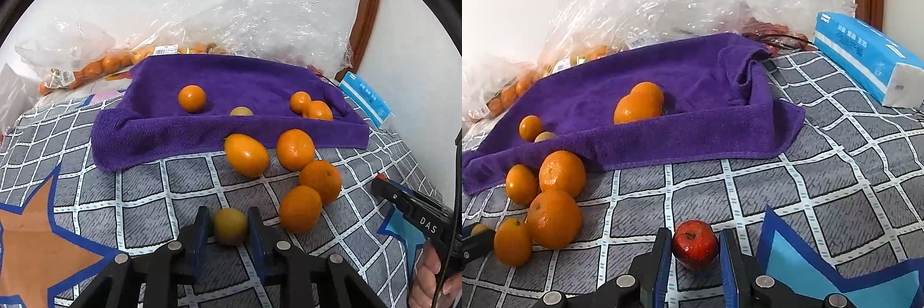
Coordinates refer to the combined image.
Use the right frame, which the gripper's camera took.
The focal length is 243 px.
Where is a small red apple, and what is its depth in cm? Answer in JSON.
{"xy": [695, 249], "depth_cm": 10.4}
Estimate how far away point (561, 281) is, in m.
0.126
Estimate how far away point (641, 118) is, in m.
0.176
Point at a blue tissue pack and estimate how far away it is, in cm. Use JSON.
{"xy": [872, 58], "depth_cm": 18.0}
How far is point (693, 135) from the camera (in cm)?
16.8
